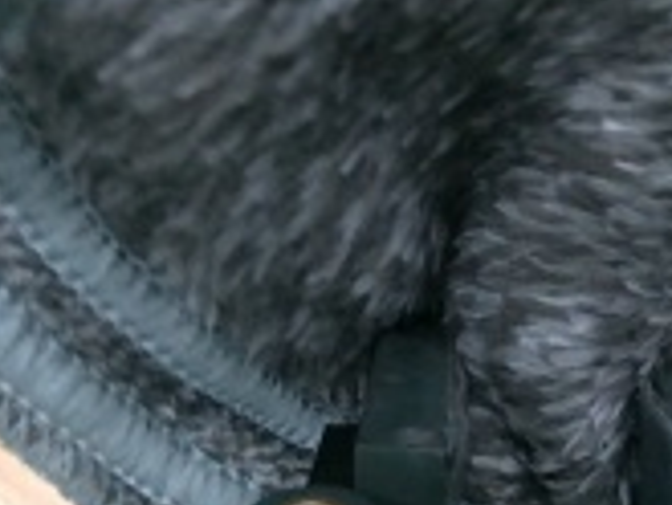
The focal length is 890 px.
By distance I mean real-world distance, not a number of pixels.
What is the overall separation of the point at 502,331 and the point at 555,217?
12mm

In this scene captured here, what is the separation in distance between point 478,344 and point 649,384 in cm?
1.7

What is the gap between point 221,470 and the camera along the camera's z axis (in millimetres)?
81

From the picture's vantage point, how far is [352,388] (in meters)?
0.090

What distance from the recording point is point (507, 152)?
0.083m

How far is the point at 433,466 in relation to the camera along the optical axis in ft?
0.226

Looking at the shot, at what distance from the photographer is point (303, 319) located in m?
0.085

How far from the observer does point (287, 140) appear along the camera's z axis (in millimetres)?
76

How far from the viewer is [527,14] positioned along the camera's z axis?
0.243 feet

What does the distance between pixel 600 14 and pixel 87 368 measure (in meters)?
0.051

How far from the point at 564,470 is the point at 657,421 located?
0.034 ft

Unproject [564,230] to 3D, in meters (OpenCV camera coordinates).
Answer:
(0.021, -0.002, 0.081)

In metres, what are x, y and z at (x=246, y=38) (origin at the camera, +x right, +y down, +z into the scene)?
(-0.006, -0.016, 0.070)

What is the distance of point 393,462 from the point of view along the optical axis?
7.0 cm

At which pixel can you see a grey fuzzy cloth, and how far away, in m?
(445, 140), 0.082 m
